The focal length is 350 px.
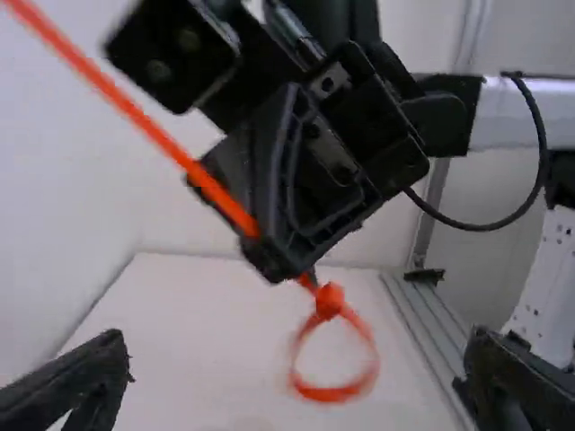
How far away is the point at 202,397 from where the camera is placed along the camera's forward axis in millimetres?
550

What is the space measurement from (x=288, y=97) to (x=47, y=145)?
58.7 cm

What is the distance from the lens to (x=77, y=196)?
657 mm

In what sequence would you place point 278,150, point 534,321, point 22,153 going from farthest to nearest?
1. point 22,153
2. point 534,321
3. point 278,150

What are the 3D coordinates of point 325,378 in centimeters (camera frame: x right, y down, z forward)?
(5.3, 28.1, 61.5)

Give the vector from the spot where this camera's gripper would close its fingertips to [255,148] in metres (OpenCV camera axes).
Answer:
(-0.014, -0.059, 0.027)

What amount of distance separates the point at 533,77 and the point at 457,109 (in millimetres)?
113

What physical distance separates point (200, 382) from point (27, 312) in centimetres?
29.1

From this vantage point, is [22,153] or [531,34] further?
[531,34]

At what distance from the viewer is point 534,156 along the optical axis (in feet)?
2.98

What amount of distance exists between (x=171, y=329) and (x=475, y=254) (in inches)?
33.64

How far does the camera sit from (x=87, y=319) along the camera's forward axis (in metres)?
0.69

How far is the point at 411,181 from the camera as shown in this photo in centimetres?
15.8

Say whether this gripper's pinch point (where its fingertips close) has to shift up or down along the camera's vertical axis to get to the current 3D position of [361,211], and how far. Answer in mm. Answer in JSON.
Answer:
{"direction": "up", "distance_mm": 37}

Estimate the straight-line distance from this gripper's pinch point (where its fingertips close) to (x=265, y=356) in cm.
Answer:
59.8

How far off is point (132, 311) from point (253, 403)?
1.132 feet

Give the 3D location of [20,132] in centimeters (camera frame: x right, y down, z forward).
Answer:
(-39.1, -12.3, 49.3)

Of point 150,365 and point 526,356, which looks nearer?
point 526,356

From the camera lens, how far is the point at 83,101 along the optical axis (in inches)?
25.50

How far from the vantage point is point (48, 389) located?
65 mm

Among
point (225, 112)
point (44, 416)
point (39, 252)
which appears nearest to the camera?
point (44, 416)

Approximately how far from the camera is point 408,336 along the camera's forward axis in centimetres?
75.1

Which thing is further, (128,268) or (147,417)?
(128,268)

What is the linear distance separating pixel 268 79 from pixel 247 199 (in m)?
0.09

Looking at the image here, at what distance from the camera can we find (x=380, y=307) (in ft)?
2.77

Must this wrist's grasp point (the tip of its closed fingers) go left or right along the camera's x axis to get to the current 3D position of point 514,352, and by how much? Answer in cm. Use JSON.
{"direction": "right", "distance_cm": 4.7}

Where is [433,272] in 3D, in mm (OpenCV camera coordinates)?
(361, 140, 913)
